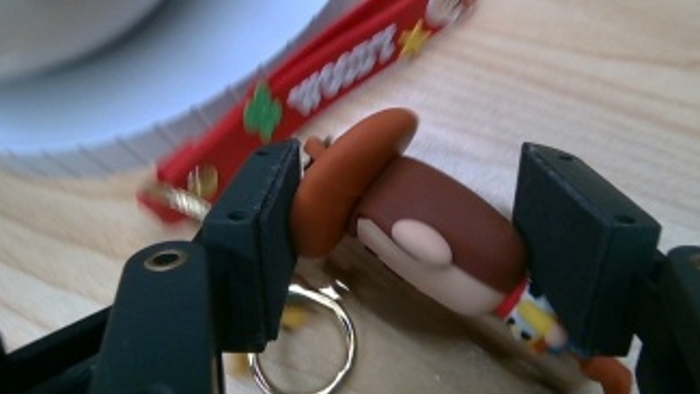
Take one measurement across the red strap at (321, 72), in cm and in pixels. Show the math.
Actual size ≈ 1.6 cm
Edge pixels: (301, 47), (340, 96)
Size in pixels = √((340 − 301)² + (96 − 47)²) = 63 px
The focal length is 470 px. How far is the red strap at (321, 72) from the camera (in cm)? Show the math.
Distance from the camera = focal length × actual size / size in pixels = 470 × 1.6 / 63 = 11.9 cm
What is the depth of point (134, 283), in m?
0.06
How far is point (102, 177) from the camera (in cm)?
12.9
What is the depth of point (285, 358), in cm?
10.4
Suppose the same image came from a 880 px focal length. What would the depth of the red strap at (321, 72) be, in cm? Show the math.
Distance from the camera = focal length × actual size / size in pixels = 880 × 1.6 / 63 = 22.3 cm
